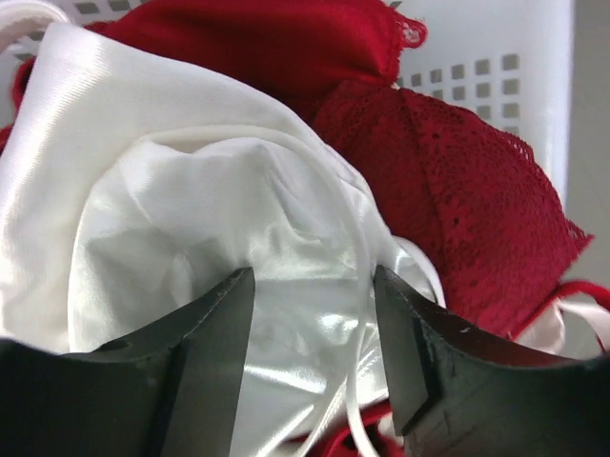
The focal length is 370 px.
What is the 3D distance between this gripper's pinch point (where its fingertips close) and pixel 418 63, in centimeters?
12.8

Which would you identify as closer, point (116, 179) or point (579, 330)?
point (116, 179)

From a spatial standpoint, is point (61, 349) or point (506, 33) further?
point (506, 33)

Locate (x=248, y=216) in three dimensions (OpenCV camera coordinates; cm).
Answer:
(-2.1, -0.4, 12.4)

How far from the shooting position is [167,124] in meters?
0.117

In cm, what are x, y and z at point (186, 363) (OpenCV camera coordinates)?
(-2.5, 2.7, 7.4)

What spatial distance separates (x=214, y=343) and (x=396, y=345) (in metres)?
0.052

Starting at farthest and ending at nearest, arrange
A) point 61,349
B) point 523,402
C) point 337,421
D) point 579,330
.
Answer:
1. point 579,330
2. point 337,421
3. point 61,349
4. point 523,402

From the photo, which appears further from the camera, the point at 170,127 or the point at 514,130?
the point at 514,130

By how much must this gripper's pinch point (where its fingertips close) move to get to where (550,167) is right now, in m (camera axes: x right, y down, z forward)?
(0.105, -0.046, 0.012)

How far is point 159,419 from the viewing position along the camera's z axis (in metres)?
0.064

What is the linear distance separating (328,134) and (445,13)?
88 mm

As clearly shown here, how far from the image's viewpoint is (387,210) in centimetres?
13.0

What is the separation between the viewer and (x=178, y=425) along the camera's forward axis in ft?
0.234

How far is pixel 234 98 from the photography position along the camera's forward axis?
115mm

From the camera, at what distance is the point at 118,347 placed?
0.073 meters

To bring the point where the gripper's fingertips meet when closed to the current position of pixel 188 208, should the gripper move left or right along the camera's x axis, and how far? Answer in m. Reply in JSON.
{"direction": "left", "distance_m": 0.040}

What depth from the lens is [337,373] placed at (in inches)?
5.62

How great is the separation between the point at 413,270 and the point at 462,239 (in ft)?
0.065

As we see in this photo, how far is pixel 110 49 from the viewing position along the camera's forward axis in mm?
105

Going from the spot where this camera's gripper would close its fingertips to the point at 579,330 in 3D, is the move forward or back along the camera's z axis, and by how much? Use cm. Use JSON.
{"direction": "forward", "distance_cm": 21.1}

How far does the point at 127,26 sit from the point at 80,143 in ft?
0.125

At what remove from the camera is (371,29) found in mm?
135

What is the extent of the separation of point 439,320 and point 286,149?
6.8 centimetres

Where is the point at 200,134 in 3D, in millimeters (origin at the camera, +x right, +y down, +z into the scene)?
(-35, -30, 118)

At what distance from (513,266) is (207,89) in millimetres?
120

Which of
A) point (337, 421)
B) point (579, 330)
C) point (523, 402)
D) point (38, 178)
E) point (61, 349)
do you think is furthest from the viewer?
point (579, 330)
